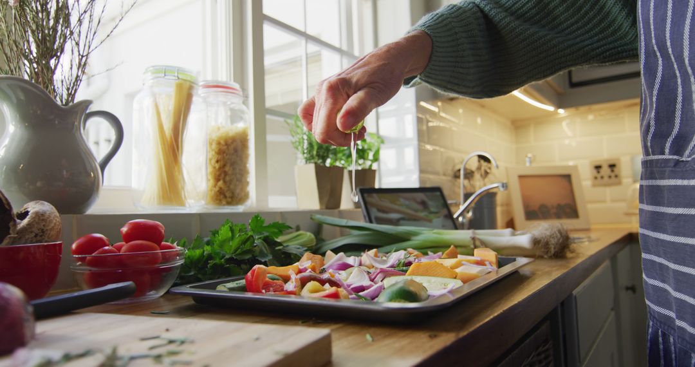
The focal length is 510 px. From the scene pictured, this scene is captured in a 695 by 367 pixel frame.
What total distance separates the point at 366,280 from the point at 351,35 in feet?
5.30

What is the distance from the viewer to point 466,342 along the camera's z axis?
0.50 metres

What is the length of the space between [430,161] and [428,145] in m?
0.07

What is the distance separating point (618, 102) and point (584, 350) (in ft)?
6.66

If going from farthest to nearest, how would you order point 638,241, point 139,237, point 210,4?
point 638,241
point 210,4
point 139,237

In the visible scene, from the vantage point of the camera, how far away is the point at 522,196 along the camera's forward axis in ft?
8.30

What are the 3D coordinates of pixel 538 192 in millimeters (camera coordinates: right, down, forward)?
(964, 47, 2562)

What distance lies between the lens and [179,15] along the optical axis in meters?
1.54

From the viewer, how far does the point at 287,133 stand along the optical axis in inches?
70.2

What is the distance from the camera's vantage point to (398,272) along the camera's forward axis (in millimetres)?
770

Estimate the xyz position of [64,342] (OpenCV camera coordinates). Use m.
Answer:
(-0.23, 0.13, 0.41)

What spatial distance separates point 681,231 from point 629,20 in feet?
1.54

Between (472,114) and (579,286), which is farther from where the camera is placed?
(472,114)

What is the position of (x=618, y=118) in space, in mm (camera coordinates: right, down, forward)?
(1497, -357, 2809)

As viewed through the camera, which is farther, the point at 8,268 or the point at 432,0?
the point at 432,0

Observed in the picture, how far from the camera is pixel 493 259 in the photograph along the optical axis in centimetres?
91

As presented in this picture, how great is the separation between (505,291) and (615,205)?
2429 mm

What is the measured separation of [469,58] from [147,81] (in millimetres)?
735

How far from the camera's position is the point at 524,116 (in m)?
2.95

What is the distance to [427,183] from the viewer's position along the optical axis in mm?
2061

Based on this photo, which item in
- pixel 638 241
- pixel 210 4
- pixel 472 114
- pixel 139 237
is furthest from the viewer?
pixel 472 114

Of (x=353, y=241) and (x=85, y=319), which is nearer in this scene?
(x=85, y=319)

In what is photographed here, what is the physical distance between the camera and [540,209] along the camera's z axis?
2535mm
